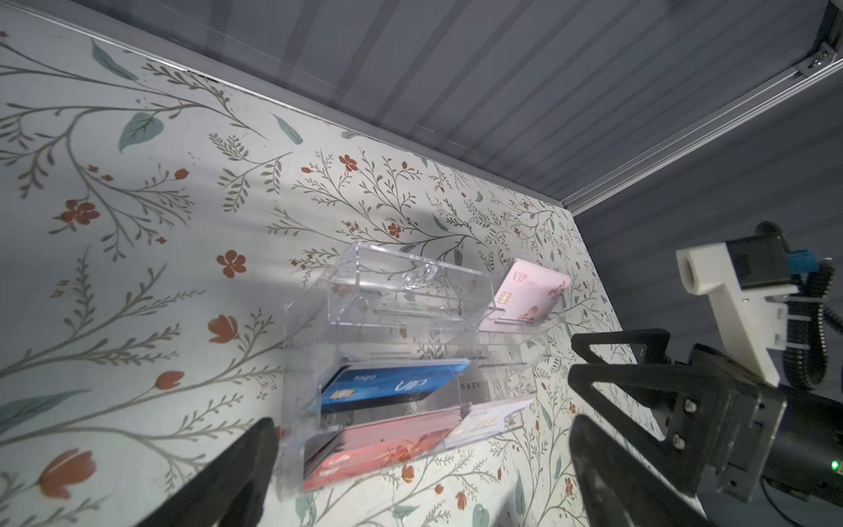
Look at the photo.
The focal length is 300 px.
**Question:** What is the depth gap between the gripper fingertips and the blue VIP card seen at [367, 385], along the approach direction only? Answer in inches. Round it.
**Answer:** Approx. 2 inches.

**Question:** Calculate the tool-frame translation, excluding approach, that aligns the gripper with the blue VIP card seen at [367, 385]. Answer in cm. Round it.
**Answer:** Left 3 centimeters; down 4 centimeters.

